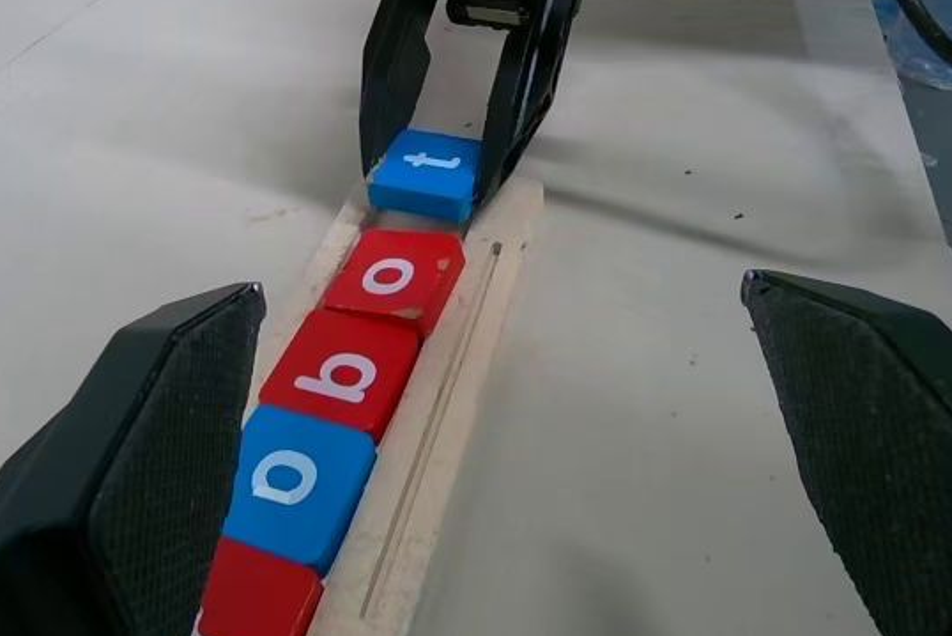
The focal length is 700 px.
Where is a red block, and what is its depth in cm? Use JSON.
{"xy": [399, 279], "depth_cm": 19.0}
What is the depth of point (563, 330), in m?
0.189
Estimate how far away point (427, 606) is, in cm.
13.8
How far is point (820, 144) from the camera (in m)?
0.240
